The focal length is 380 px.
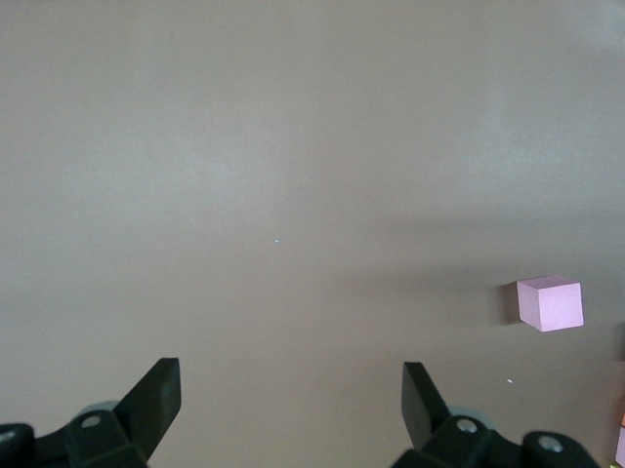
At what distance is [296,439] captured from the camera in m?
0.62

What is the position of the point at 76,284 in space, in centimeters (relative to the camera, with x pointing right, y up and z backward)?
(-38.0, -7.3, -59.7)

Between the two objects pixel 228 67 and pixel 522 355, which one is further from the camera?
pixel 522 355

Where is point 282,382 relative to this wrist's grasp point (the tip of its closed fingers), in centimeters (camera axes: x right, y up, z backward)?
(-4.3, -17.2, -44.6)

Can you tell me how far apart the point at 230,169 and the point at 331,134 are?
161mm

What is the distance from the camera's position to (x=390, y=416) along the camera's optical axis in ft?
2.02

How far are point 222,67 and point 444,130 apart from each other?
0.34m

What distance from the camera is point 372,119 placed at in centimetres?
56.5

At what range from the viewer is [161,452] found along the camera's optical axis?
0.62 metres

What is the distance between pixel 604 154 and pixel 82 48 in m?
0.80

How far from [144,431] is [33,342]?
2.092ft

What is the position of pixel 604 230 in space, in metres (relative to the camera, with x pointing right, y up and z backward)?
(0.447, 0.012, -0.579)

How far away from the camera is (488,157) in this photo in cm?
57.0

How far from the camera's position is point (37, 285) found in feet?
1.96

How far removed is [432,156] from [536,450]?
52.3 centimetres

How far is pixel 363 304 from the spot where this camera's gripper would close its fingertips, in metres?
0.44

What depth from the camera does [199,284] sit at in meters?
0.59

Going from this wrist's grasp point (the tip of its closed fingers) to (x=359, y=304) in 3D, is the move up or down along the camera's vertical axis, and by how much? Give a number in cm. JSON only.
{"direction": "down", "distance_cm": 4.2}

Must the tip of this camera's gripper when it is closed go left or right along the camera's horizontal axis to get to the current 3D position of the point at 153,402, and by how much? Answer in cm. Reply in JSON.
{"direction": "left", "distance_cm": 4.4}

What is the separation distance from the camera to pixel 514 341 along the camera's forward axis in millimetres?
599

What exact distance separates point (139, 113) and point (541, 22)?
610 millimetres

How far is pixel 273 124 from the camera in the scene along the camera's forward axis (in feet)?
1.86

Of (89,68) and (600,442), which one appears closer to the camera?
(89,68)

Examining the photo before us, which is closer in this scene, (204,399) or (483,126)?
(483,126)

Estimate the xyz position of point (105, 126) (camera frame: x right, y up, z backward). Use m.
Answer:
(-0.318, 0.170, -0.570)
